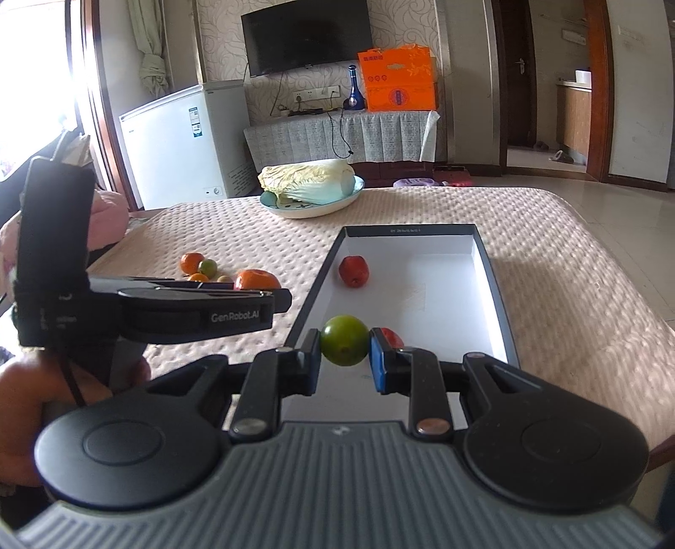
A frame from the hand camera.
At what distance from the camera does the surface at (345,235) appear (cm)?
From the viewpoint of this photo, the surface at (345,235) is 40.5 cm away.
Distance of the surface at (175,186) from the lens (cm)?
Seen from the camera, the surface at (175,186) lies at a depth of 191.4 cm.
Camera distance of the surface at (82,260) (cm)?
The surface at (82,260) has a depth from the camera of 9.6 cm.
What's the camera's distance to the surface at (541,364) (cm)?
From the look of it, the surface at (541,364) is 22.0 cm from the camera.
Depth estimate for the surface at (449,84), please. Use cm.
The surface at (449,84) lies at roughly 176.5 cm from the camera.
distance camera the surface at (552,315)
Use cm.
The range from the camera to the surface at (552,315) is 26.6 cm.
